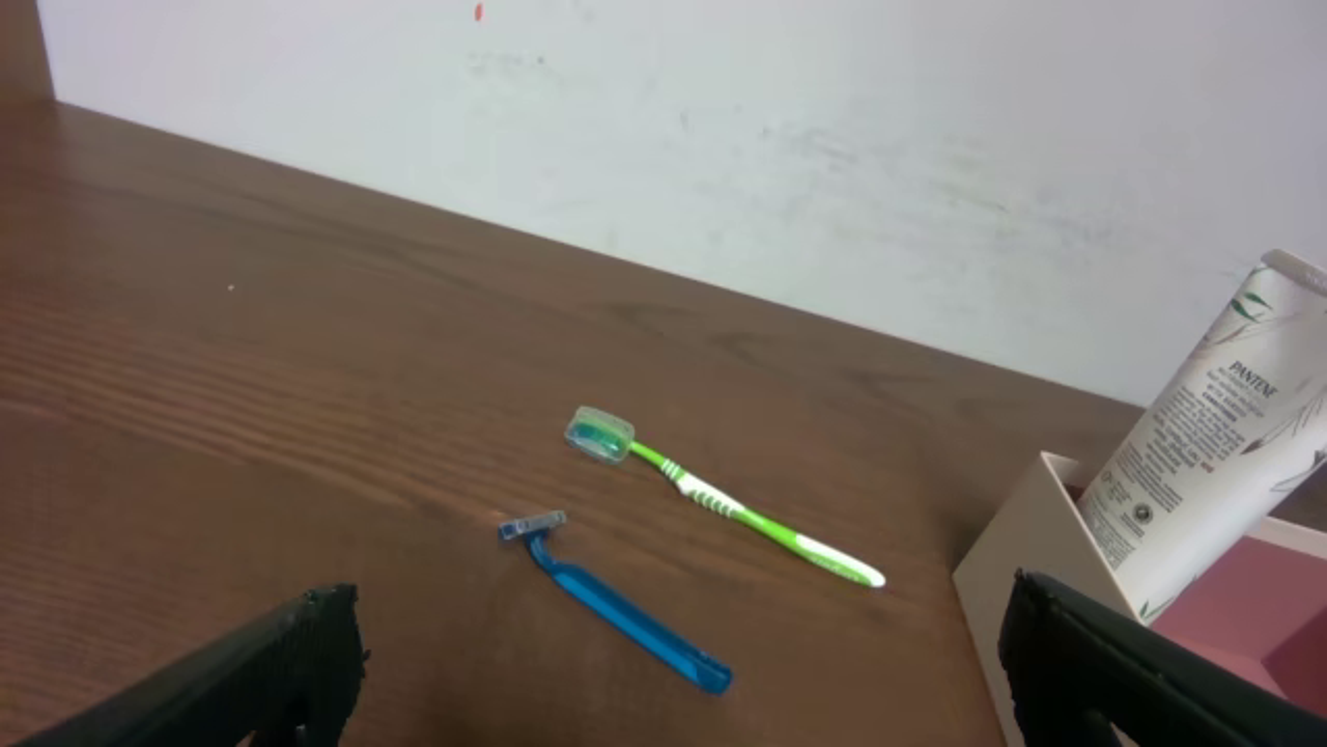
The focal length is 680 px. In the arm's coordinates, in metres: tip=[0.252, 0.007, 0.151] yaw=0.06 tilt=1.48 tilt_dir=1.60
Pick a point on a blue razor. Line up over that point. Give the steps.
Blue razor: pixel (685, 656)
Going straight down, the gripper lands: below the image
Gap right in the image ≈ 0.055 m
Gap up in the image ≈ 0.112 m
Image right, in the arm's axes = (cos(yaw), sin(yaw)) = (cos(0.06), sin(0.06)) = (0.998, 0.060)
Image up, in the arm's axes = (-sin(yaw), cos(yaw)) = (-0.060, 0.998)
Move = gap right · image right + gap up · image up = 0.055 · (0.998, 0.060) + 0.112 · (-0.060, 0.998) = (0.048, 0.115) m
New position = tip + move = (0.252, 0.007) + (0.048, 0.115) = (0.300, 0.122) m
Distance to move = √(0.048² + 0.115²) = 0.125 m
Lined up to begin with (within 0.02 m)? 0.125 ≥ 0.02, so no
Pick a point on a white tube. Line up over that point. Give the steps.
White tube: pixel (1224, 447)
Going straight down, the gripper lands: below the image
Gap right in the image ≈ 0.208 m
Gap up in the image ≈ 0.125 m
Image right, in the arm's axes = (cos(yaw), sin(yaw)) = (cos(0.06), sin(0.06)) = (0.998, 0.060)
Image up, in the arm's axes = (-sin(yaw), cos(yaw)) = (-0.060, 0.998)
Move = gap right · image right + gap up · image up = 0.208 · (0.998, 0.060) + 0.125 · (-0.060, 0.998) = (0.200, 0.137) m
New position = tip + move = (0.252, 0.007) + (0.200, 0.137) = (0.452, 0.144) m
Distance to move = √(0.200² + 0.137²) = 0.242 m
Lined up to begin with (within 0.02 m)? 0.242 ≥ 0.02, so no
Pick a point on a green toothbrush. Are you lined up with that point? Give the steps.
Green toothbrush: pixel (602, 434)
Going straight down, the gripper lands: below the image
Gap right in the image ≈ 0.007 m
Gap up in the image ≈ 0.238 m
Image right, in the arm's axes = (cos(yaw), sin(yaw)) = (cos(0.06), sin(0.06)) = (0.998, 0.060)
Image up, in the arm's axes = (-sin(yaw), cos(yaw)) = (-0.060, 0.998)
Move = gap right · image right + gap up · image up = 0.007 · (0.998, 0.060) + 0.238 · (-0.060, 0.998) = (-0.007, 0.238) m
New position = tip + move = (0.252, 0.007) + (-0.007, 0.238) = (0.245, 0.245) m
Distance to move = √((-0.007)² + 0.238²) = 0.238 m
Lined up (within 0.02 m)? 0.238 ≥ 0.02, so no
